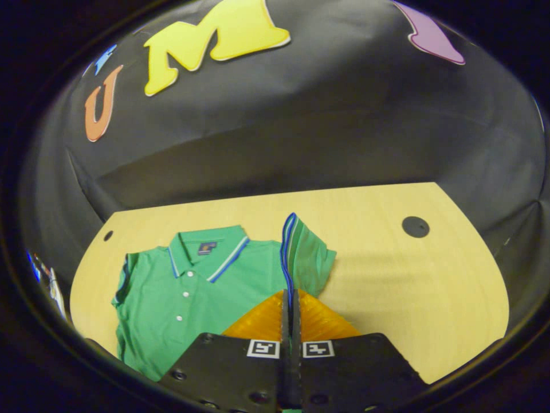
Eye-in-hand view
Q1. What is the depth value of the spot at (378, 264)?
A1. approx. 0.218 m

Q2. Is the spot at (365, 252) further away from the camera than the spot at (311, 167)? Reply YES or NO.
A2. NO

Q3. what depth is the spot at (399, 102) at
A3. approx. 0.220 m

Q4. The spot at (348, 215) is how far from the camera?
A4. approx. 0.316 m

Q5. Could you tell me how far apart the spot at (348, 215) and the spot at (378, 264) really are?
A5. approx. 0.123 m

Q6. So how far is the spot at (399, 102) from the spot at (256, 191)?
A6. approx. 0.370 m

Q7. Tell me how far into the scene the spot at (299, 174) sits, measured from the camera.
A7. approx. 0.374 m

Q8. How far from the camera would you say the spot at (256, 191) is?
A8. approx. 0.421 m

